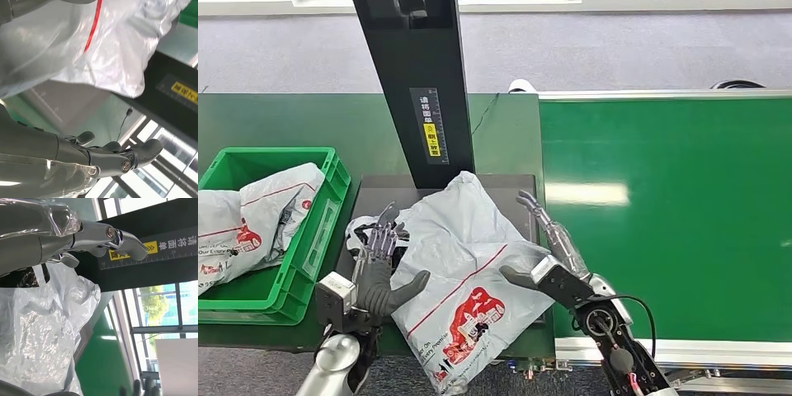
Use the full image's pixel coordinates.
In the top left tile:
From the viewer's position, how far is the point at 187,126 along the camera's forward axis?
25.7 cm

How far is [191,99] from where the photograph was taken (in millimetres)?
274

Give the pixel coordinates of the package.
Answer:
(105, 46)

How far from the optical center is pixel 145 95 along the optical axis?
29.9 cm

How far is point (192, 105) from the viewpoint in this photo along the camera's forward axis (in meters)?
0.269

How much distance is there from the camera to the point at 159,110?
0.280 metres

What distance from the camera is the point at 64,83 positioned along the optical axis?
0.263 m

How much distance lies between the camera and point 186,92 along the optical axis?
0.283m

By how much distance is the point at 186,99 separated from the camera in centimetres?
27.6
